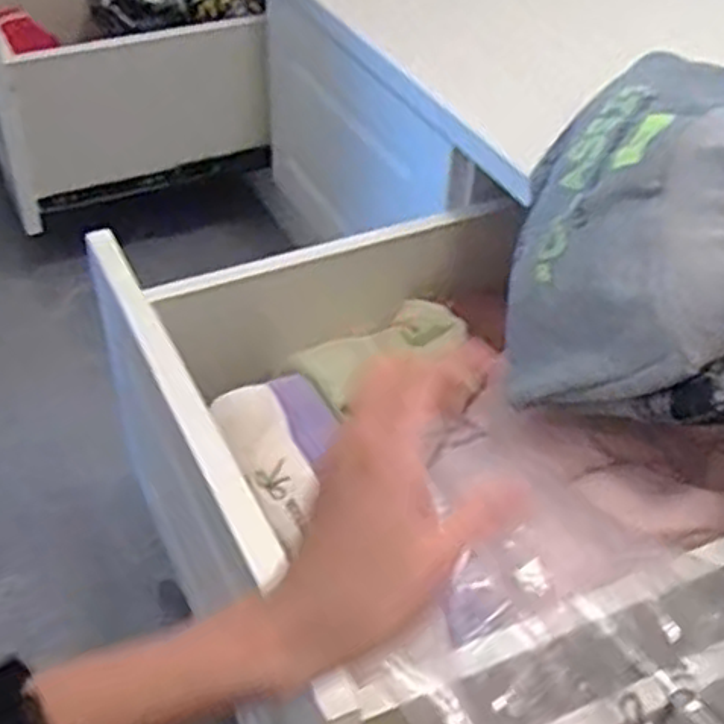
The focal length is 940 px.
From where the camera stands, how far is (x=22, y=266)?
133.1 cm

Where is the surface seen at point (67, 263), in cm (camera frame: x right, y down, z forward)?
(-41.9, -14.0, 132.1)

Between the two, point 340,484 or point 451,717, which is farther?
point 451,717

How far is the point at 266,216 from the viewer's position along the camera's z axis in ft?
4.97

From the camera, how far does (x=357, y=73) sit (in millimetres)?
1389

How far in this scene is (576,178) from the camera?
28.73 inches

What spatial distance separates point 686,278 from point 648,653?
0.24 meters

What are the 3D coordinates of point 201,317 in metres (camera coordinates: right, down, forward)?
(-0.148, -0.041, 0.860)

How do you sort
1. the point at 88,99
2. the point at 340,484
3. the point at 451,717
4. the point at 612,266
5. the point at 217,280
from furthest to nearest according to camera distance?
the point at 88,99
the point at 217,280
the point at 612,266
the point at 451,717
the point at 340,484

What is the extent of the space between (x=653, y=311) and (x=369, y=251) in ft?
1.08

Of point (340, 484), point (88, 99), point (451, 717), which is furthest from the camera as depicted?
point (88, 99)

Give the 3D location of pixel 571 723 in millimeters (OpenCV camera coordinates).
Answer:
(116, 200, 522)

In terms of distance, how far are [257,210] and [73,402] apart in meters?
0.42

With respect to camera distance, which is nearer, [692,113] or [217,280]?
[692,113]

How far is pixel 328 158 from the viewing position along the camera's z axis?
146.4 cm

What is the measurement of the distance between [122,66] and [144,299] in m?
0.53

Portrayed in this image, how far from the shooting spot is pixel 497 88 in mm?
1882

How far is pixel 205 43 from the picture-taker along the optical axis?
1272 millimetres

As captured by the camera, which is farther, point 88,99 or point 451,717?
point 88,99

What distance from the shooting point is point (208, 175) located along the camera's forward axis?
1372 mm

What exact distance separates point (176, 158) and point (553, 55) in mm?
856

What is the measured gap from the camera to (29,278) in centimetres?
132.4

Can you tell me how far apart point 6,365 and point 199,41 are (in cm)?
51.8
